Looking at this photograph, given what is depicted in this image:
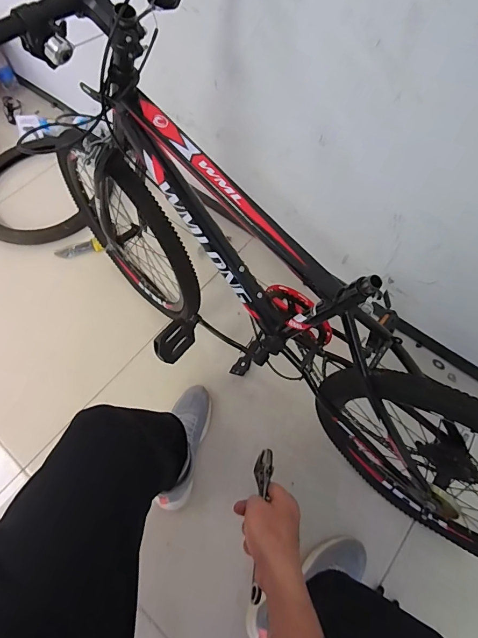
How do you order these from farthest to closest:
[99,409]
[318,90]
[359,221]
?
[359,221], [318,90], [99,409]

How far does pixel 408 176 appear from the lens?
29.12 inches

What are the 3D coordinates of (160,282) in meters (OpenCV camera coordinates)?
(-0.220, -0.106, 1.082)

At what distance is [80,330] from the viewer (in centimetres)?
122.2

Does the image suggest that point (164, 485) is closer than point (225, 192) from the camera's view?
No

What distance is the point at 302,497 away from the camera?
95.9 centimetres

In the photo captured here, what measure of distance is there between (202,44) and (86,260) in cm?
72.5

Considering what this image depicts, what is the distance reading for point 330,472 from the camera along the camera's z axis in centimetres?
96.7

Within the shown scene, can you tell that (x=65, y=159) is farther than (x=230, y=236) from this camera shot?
No

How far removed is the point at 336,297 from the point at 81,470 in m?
0.421

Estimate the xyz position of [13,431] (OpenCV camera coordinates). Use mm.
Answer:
(-632, 310, 1106)

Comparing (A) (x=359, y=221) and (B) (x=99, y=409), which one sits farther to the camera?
(A) (x=359, y=221)

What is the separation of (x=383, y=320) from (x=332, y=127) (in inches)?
15.66

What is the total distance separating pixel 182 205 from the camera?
2.121 feet

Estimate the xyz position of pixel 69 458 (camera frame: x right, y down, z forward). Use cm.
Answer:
(-22.8, 18.5, 53.3)

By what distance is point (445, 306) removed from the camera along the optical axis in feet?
3.256

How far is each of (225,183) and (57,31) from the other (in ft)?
0.886

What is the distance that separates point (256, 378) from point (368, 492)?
372 millimetres

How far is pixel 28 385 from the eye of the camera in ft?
3.851

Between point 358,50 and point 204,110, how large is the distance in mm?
486

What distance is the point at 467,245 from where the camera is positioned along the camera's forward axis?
29.74 inches

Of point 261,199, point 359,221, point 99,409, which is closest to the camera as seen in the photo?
point 99,409

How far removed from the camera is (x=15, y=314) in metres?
1.238
